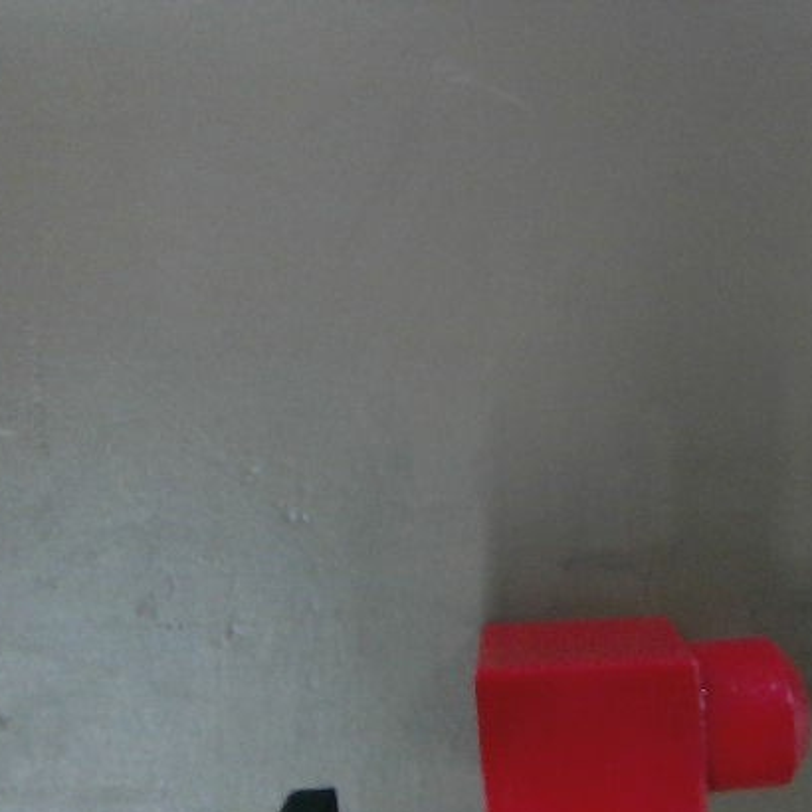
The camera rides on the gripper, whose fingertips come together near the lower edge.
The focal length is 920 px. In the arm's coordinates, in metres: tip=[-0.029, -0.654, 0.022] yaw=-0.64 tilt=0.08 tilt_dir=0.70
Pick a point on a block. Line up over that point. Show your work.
Block: at (605, 735)
Where the gripper would land: (613, 809)
Gap right in the picture ≈ -0.002 m
Gap up in the picture ≈ 0.016 m
Picture right, in the arm's axes = (cos(yaw), sin(yaw)) = (cos(-0.64), sin(-0.64)) = (0.802, -0.597)
Picture up, in the arm's axes = (-sin(yaw), cos(yaw)) = (0.597, 0.802)
Move = gap right * picture right + gap up * picture up = -0.002 * (0.802, -0.597) + 0.016 * (0.597, 0.802) = (0.008, 0.014) m
Target = tip + move = (-0.029, -0.654) + (0.008, 0.014) = (-0.021, -0.640) m
Length of the move = sqrt(0.008^2 + 0.014^2) = 0.016 m
Lined up before moving (within 0.02 m)? 0.016 < 0.02, so yes
